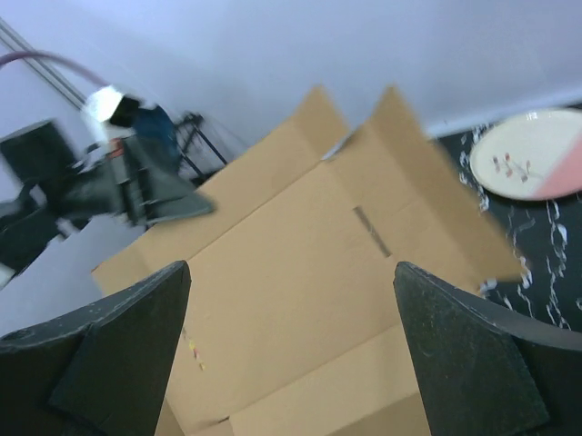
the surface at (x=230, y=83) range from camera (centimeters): 79.4
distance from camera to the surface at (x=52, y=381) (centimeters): 6.5
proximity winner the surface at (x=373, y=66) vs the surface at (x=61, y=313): surface at (x=373, y=66)
